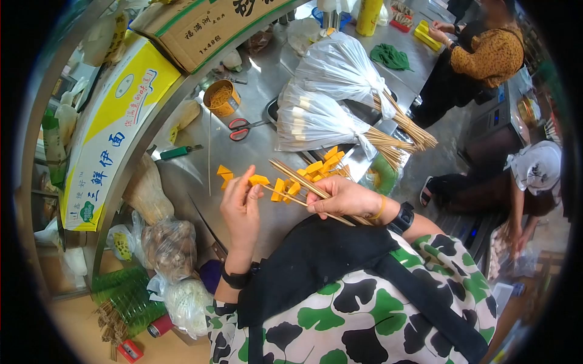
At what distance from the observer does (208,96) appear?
585 millimetres

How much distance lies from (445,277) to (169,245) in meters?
0.64

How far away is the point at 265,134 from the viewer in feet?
1.94

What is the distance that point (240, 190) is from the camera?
293mm

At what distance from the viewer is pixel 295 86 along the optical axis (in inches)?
17.07

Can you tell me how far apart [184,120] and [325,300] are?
0.72 metres

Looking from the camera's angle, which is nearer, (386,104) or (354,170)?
(386,104)

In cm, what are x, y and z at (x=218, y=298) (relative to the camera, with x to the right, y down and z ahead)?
(-14.4, 24.0, 29.0)

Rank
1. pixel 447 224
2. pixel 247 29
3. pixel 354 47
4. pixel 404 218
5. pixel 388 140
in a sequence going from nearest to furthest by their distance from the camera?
pixel 404 218 → pixel 247 29 → pixel 354 47 → pixel 388 140 → pixel 447 224

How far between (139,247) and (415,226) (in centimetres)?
84.2

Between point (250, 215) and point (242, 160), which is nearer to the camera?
point (250, 215)

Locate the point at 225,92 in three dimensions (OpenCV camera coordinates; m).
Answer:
(-0.237, -0.308, 0.591)

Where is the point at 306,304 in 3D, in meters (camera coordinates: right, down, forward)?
(0.018, 0.146, 0.177)

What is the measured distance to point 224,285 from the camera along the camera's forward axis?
29.6 centimetres

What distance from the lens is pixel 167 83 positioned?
0.30m

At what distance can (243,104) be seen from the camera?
643 millimetres

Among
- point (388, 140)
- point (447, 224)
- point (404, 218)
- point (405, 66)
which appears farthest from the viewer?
point (447, 224)

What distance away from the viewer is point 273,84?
618mm

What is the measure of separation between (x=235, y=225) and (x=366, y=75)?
44.0 centimetres

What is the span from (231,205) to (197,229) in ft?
1.29

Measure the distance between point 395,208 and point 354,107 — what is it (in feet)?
1.47

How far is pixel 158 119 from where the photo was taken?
1.055 feet

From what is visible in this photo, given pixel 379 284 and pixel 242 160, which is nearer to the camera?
pixel 379 284
